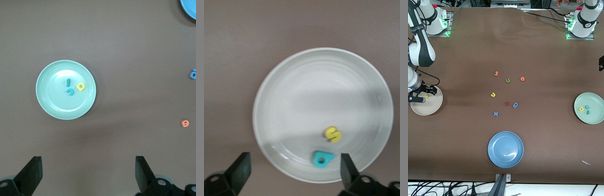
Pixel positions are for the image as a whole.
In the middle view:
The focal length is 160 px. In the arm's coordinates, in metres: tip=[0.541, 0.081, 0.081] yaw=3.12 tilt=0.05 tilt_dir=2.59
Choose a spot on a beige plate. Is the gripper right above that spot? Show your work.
Beige plate: pixel (298, 82)
Going straight down, the gripper lands at: (297, 131)
Error right in the picture ≈ 0.002 m
Error up in the picture ≈ 0.074 m
Picture right, in the arm's axes = (cos(yaw), sin(yaw)) = (cos(3.12), sin(3.12)) = (-1.000, 0.022)
Picture up, in the arm's axes = (-sin(yaw), cos(yaw)) = (-0.022, -1.000)
Move = error right × picture right + error up × picture up = 0.002 × (-1.000, 0.022) + 0.074 × (-0.022, -1.000) = (-0.004, -0.074) m
Goal = tip + move = (0.541, 0.081) + (-0.004, -0.074) = (0.537, 0.007) m
Length of the move = √((-0.004)² + (-0.074)²) = 0.074 m
Lined up (within 0.02 m)? 0.074 ≥ 0.02, so no
